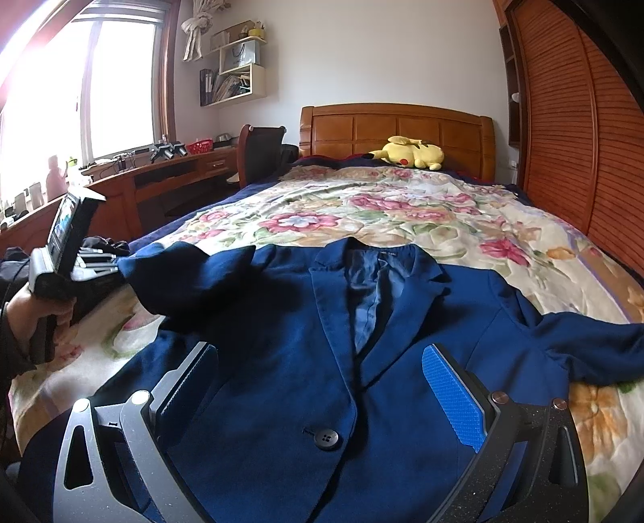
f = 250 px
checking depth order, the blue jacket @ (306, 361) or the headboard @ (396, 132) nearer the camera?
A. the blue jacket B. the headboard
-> A
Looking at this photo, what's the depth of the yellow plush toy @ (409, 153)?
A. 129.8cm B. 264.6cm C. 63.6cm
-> A
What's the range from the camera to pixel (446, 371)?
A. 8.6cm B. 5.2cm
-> A
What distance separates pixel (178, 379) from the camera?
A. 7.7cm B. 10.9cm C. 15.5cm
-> A
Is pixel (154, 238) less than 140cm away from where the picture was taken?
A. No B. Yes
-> B
